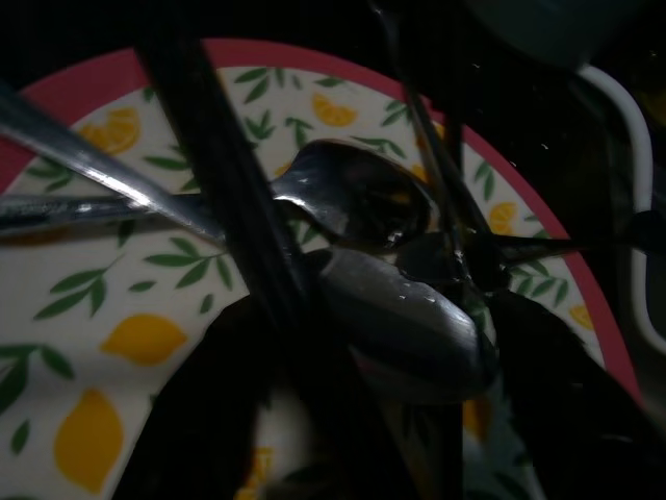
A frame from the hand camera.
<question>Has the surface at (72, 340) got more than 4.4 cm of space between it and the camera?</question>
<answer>yes</answer>
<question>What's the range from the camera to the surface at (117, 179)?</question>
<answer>10.8 cm or so.</answer>
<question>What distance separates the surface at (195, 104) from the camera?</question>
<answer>12.0 cm from the camera.</answer>
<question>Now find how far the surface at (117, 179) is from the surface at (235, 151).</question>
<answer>Approximately 3.1 cm.</answer>
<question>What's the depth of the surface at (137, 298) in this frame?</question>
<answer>Roughly 10.7 cm from the viewpoint.</answer>
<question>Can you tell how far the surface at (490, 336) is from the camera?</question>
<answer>The surface at (490, 336) sits about 10.2 cm away.</answer>
